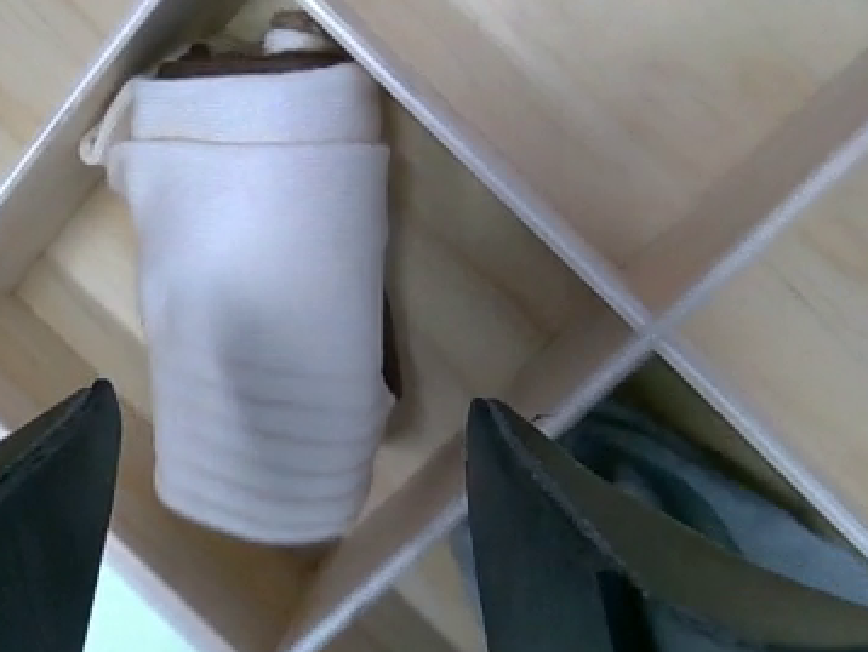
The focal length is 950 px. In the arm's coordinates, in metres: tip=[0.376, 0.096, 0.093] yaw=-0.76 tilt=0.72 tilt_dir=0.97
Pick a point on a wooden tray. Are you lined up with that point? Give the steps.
Wooden tray: pixel (723, 6)
Going straight down, the gripper lands at: (328, 357)
Offset right in the picture ≈ 0.078 m
Offset up in the picture ≈ 0.072 m
Picture right, in the arm's axes = (cos(yaw), sin(yaw)) = (cos(-0.76), sin(-0.76)) = (0.725, -0.689)
Picture up, in the arm's axes = (-sin(yaw), cos(yaw)) = (0.689, 0.725)
Move = offset right * picture right + offset up * picture up = 0.078 * (0.725, -0.689) + 0.072 * (0.689, 0.725) = (0.106, -0.002) m
Goal = tip + move = (0.376, 0.096) + (0.106, -0.002) = (0.482, 0.094) m
Distance to move = sqrt(0.106^2 + (-0.002)^2) = 0.106 m
Lined up (within 0.02 m)? 0.106 >= 0.02, so no
